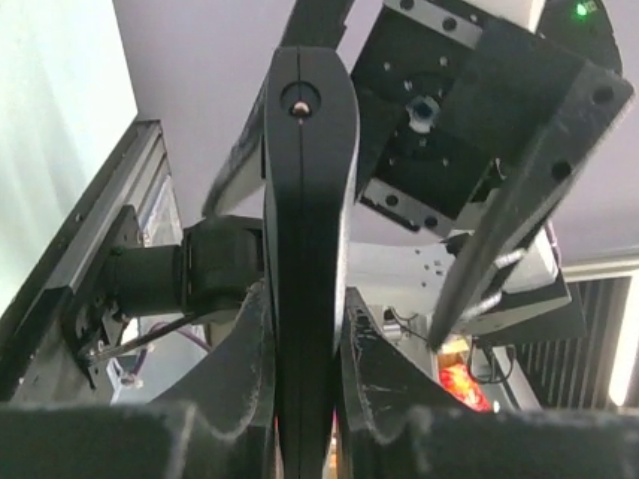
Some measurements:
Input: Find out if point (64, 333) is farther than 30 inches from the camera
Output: nope
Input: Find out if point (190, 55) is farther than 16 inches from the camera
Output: yep
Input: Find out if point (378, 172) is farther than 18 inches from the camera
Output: nope
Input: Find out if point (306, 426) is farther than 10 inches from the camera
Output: nope
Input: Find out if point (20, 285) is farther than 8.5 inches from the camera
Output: yep
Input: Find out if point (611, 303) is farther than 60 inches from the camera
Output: yep
